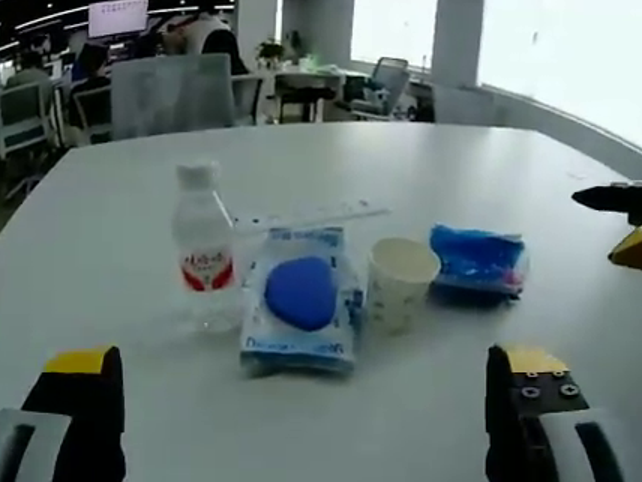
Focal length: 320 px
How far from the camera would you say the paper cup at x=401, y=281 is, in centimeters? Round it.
Approximately 28 cm.

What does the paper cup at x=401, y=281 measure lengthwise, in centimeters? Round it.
Somewhere around 9 cm.

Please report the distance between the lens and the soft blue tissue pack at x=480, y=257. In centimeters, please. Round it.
Close to 35 cm.

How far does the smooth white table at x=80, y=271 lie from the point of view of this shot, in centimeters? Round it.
That's 36 cm.

